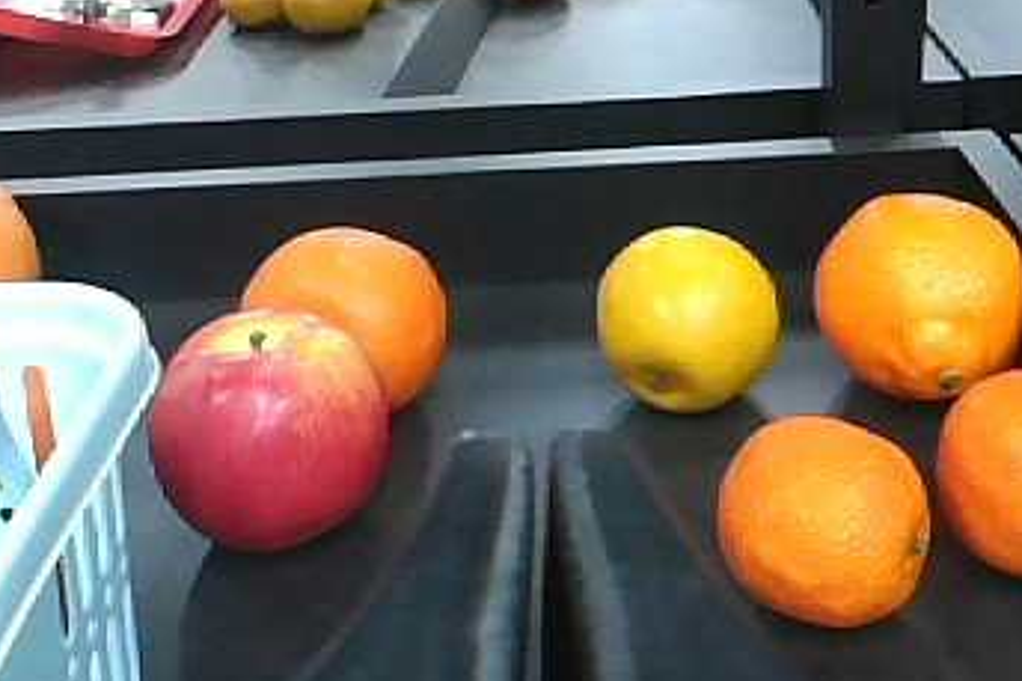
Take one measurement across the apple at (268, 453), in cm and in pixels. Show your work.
True size ≈ 9.7 cm
Opposite edges: (268, 310), (268, 548)
Apparent size = 548 − 310 = 238 px
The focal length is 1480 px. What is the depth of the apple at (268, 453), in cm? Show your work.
Depth = focal length × true size ÷ apparent size = 1480 × 9.7 ÷ 238 = 60.3 cm
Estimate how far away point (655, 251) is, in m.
0.669
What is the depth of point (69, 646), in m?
0.431
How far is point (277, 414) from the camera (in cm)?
57.0
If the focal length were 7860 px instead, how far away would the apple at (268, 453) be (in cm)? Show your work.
Depth = focal length × true size ÷ apparent size = 7860 × 9.7 ÷ 238 = 320.3 cm
